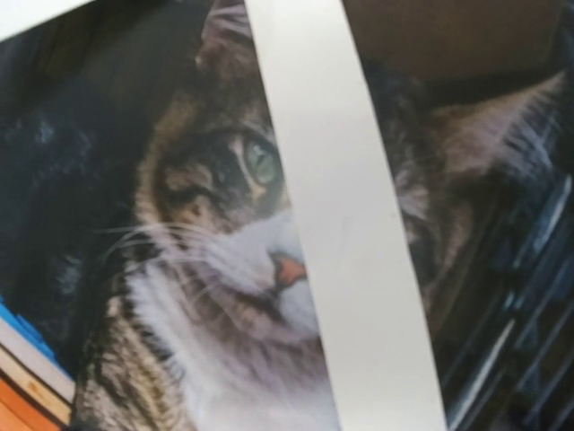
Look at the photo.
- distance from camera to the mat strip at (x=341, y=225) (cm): 11.1
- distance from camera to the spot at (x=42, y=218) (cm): 15.2
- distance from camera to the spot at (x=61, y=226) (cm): 14.8
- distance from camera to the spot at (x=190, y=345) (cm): 12.6
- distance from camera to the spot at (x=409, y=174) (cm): 10.6
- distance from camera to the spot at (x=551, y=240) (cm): 9.3
